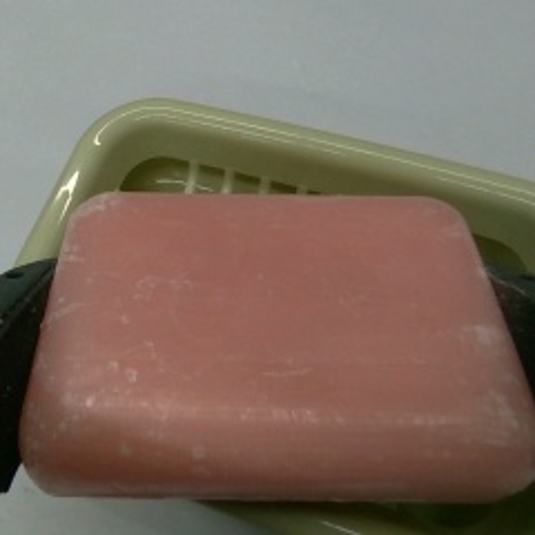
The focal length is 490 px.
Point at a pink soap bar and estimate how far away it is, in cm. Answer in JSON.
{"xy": [277, 360], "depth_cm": 6.8}
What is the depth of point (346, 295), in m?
0.074
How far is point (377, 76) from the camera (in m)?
0.160
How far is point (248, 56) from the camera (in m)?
0.167
